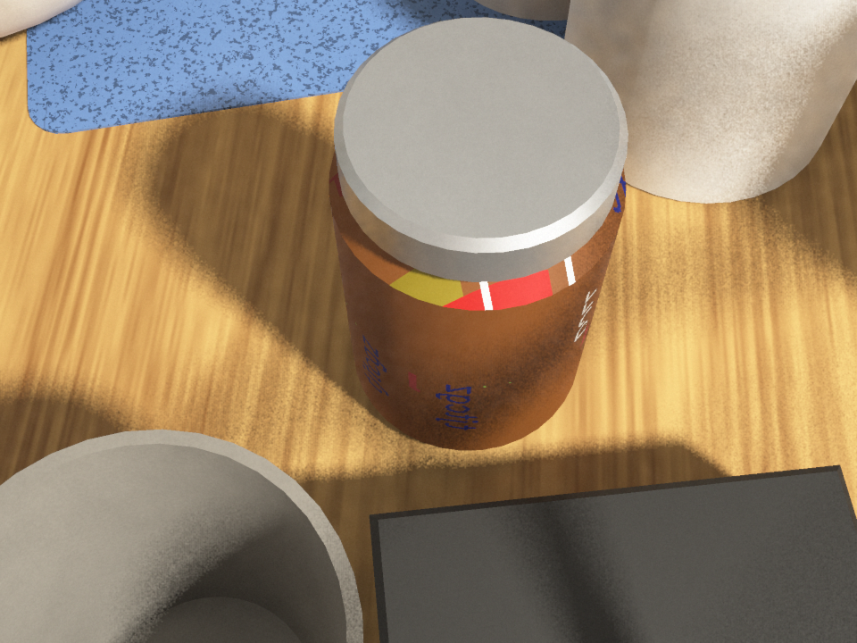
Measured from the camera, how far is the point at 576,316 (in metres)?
0.23

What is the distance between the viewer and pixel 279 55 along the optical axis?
0.35 m

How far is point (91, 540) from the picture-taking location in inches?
8.85

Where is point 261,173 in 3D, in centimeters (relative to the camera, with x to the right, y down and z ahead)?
(-5.3, -4.7, 33.1)

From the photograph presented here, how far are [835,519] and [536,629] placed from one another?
7.2cm

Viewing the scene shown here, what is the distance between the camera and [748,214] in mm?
323

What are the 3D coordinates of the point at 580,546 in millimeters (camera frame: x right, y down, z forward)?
(34, 50, 231)

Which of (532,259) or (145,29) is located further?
(145,29)

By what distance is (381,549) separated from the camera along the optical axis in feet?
0.76

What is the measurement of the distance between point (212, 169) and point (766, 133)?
16.9 centimetres

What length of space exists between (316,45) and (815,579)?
23.2 centimetres

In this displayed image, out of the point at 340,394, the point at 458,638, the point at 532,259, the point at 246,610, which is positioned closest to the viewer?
the point at 532,259

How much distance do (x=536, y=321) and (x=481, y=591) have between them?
0.06 m

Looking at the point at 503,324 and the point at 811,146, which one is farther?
the point at 811,146

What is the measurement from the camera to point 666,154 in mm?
307

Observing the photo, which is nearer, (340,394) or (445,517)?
(445,517)

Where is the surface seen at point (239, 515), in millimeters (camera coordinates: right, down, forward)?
(-41, 42, 223)

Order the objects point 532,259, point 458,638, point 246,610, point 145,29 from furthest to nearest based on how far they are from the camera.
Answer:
point 145,29 → point 246,610 → point 458,638 → point 532,259

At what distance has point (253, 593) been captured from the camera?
0.847 ft

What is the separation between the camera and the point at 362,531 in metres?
0.28

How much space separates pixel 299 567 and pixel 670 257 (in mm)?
156

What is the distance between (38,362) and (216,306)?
0.05 metres

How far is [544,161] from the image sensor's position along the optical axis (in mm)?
203
